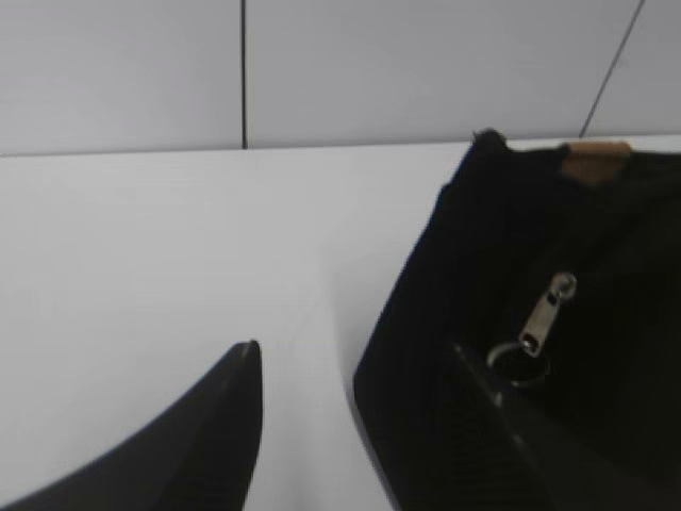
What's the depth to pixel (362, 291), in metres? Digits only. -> 0.390
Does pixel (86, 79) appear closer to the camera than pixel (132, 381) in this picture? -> no
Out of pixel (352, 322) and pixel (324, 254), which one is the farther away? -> pixel (324, 254)
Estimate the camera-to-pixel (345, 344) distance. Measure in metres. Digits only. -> 0.346
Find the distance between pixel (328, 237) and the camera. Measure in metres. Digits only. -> 0.436
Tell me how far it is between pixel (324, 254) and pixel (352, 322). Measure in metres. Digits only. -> 0.075
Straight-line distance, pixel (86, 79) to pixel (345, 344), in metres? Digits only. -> 0.305
